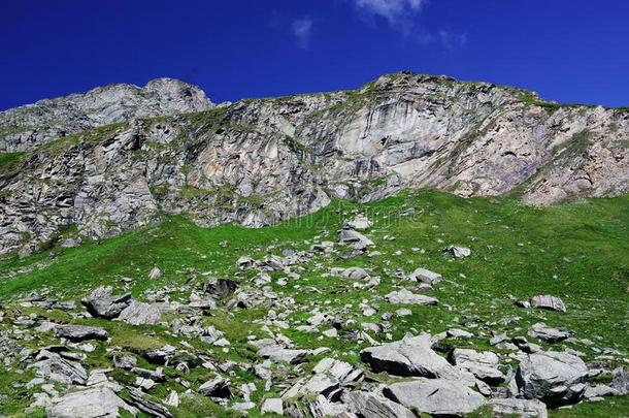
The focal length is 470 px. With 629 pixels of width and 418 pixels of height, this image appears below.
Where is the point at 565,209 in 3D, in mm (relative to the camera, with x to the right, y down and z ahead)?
(37957, 0, 70312)

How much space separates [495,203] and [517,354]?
5236 cm

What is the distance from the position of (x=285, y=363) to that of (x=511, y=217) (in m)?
51.4

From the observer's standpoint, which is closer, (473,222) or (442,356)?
(442,356)

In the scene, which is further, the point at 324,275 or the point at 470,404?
the point at 324,275

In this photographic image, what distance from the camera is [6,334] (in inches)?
952

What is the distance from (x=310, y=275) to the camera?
170ft

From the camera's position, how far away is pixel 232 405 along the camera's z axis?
22.1 m

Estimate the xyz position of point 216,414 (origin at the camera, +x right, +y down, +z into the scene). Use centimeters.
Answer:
(-433, 902, 2044)

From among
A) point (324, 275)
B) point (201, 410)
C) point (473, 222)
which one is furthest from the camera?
point (473, 222)

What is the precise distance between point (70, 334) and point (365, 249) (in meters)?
39.6

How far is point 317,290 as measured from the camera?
46531 millimetres

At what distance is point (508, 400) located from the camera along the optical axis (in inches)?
878

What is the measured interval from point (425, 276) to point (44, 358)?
3572 cm

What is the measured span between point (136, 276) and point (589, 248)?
5435 centimetres

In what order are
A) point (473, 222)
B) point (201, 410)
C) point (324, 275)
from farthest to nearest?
point (473, 222) → point (324, 275) → point (201, 410)

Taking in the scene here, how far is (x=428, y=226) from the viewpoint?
6719 centimetres

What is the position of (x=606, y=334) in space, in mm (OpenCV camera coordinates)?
(20976, 9027, 33375)

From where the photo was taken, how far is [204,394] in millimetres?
22281

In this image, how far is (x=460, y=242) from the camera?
5969 centimetres

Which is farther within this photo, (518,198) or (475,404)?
(518,198)

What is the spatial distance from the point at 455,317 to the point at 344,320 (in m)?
9.29

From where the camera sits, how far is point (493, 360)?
28.2 meters
